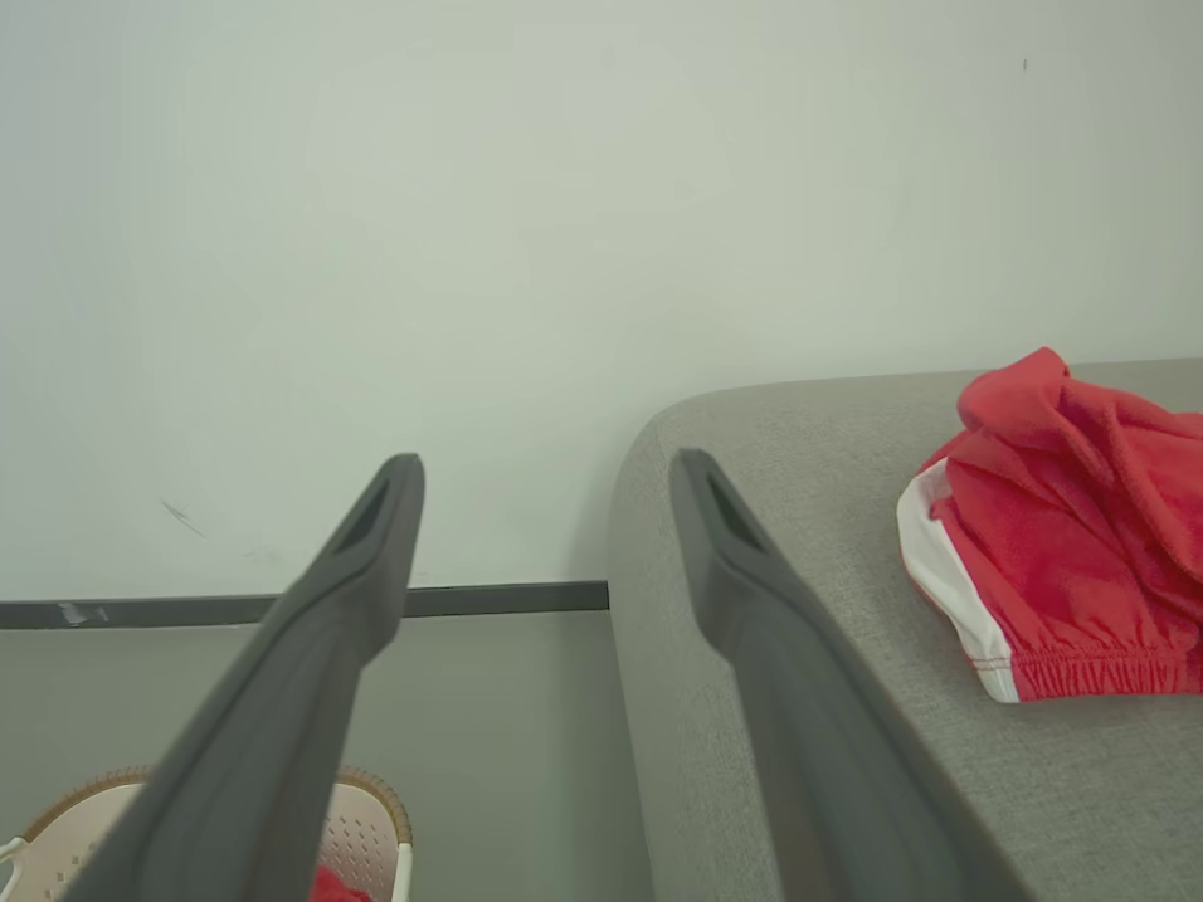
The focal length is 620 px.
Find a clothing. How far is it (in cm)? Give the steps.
Position in the image: (1109, 535)
Opposite edges: (1102, 693), (1124, 393)
Span in pixels = √((1124 - 1102)² + (693 - 393)²) = 301 px
True span ≈ 10.9 cm
Distance = focal length · true span / span in pixels = 620 · 10.9 / 301 = 22.5 cm
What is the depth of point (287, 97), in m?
0.49
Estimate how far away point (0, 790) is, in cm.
59.6
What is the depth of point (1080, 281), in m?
0.54
